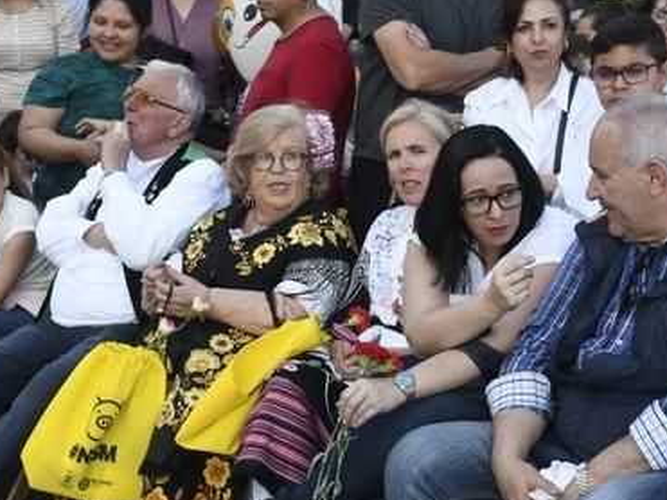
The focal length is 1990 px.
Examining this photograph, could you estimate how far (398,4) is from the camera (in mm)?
6603

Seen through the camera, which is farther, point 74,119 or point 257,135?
point 74,119

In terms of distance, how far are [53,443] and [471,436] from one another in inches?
56.1

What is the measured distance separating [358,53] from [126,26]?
0.94m

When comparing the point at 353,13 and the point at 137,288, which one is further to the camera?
the point at 353,13

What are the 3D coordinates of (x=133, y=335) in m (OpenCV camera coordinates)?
(-0.64, 0.27, 6.36)

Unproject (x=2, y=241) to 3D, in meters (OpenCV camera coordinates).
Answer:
(-1.16, -0.03, 6.94)

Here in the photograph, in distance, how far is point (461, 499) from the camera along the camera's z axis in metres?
5.02

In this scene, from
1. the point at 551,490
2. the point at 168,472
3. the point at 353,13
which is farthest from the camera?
the point at 353,13

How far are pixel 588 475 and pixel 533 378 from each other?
14.6 inches

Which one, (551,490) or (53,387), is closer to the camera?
(551,490)

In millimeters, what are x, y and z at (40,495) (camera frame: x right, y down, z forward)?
(-917, 768, 6203)

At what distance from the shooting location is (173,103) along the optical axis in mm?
6611

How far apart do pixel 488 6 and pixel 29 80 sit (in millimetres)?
2380

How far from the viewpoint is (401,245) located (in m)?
5.75

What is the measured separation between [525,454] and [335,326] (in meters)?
0.95

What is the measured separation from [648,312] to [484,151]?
0.77m

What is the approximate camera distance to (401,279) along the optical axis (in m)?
5.69

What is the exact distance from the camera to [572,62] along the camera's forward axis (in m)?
6.80

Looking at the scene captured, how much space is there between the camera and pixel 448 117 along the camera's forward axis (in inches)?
234

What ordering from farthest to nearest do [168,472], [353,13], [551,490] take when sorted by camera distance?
1. [353,13]
2. [168,472]
3. [551,490]

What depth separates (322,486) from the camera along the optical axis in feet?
17.5

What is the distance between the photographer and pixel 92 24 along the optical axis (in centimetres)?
766
